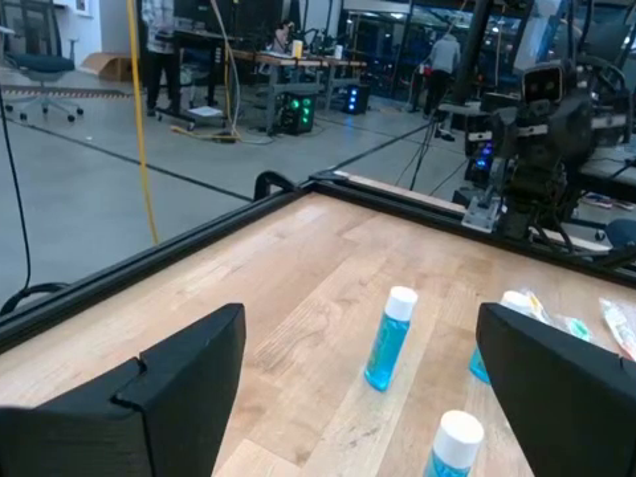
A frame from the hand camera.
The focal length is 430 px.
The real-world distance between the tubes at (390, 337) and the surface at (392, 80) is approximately 537cm.
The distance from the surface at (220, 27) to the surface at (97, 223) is 260cm.
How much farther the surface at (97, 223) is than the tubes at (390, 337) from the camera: 197cm.
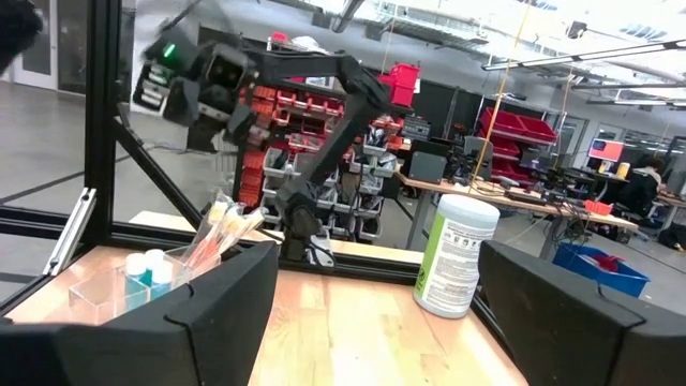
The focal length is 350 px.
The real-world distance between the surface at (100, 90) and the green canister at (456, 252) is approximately 65cm.
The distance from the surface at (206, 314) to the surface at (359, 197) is 233cm.
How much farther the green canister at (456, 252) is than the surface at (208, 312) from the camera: 54cm.
